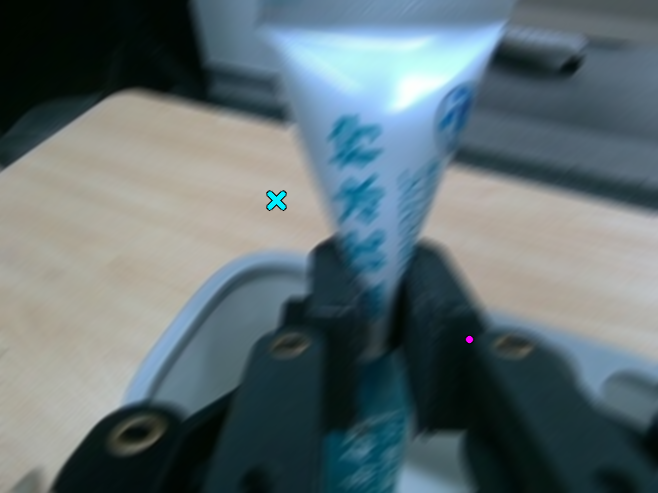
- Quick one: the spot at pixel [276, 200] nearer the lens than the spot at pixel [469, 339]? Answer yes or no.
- No.
